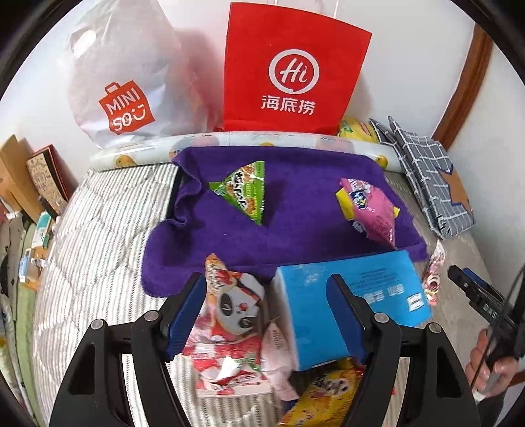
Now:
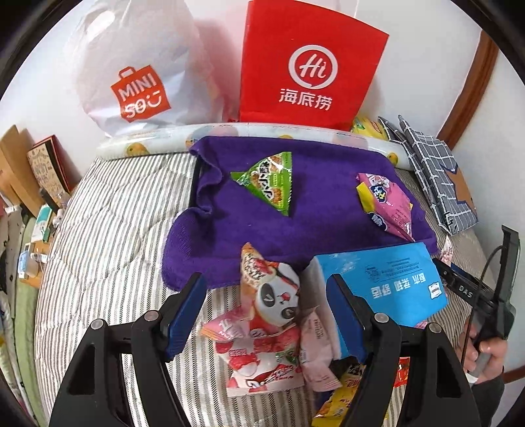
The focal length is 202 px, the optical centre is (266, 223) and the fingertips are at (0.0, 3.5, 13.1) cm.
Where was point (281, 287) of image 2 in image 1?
[239, 297]
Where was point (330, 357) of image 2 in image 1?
[290, 368]
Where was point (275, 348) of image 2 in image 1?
[235, 354]
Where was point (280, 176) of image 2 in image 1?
[253, 186]
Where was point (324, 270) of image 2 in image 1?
[286, 281]
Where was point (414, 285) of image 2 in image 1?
[389, 297]
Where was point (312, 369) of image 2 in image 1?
[272, 378]
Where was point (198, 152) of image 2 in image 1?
[179, 163]
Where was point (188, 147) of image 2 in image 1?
[171, 158]
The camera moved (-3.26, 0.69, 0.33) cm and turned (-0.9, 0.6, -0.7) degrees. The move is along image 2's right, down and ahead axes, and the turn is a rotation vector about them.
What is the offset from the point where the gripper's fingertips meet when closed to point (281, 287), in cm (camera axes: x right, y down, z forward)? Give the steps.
Same point in image 1: (239, 297)
Lens distortion: small
Without the rotation = (239, 297) rotated by (0.9, -0.6, 0.7) degrees = (236, 293)
Disparity in x = 236 − 281 = -45 px
Pixels from centre = 236 − 266 = -30 px
Depth = (focal length × move right − pixels from centre × move ahead) ÷ disparity = (202 × (-3.26) − (-30) × 0.33) ÷ (-45) = (-658.52 − (-9.9)) ÷ (-45) = -648.62 ÷ (-45) = 14.4 cm
Right of the camera = (x − centre x) × depth ÷ focal length = (281 − 266) × 14.4 ÷ 202 = 1.1 cm
Down from the camera = (y − centre y) × depth ÷ focal length = (287 − 223) × 14.4 ÷ 202 = 4.6 cm
From the fingertips = (right, down, depth) − fingertips = (1.1, 4.6, 14.4) − (0.0, 3.5, 13.1) = (1.1, 1.1, 1.3) cm
If I closed now, would that point be between the fingertips? maybe
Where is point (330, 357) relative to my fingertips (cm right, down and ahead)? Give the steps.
Same point in image 1: (290, 368)
Lens distortion: too large to triangulate
Depth by eye ≈ 11.8 cm
Right of the camera ≈ 4.7 cm
Down from the camera ≈ 9.7 cm
From the fingertips = (right, down, depth) − fingertips = (4.7, 9.7, 11.8) − (0.0, 3.5, 13.1) = (4.7, 6.2, -1.3) cm
If I closed now, would that point be between the fingertips? no
